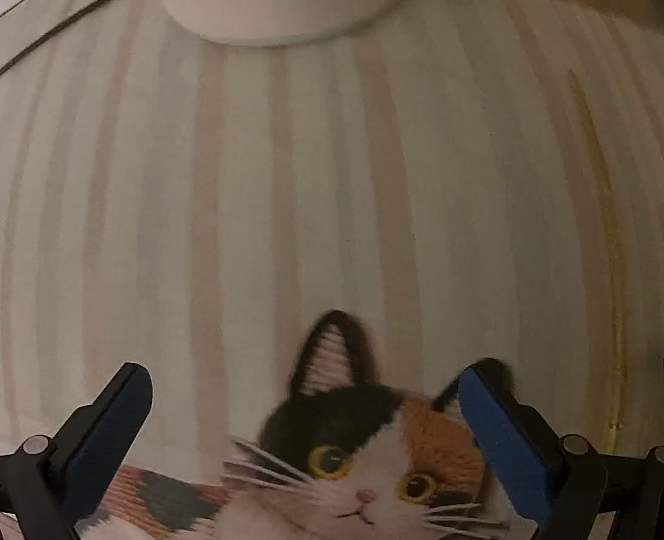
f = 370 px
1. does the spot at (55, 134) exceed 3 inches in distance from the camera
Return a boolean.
true
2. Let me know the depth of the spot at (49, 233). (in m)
0.162 metres
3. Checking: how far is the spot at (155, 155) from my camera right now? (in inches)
6.5 inches
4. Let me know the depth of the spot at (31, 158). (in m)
0.168 metres
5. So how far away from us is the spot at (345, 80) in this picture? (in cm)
16.8 centimetres
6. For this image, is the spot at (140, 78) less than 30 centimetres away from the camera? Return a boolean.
true
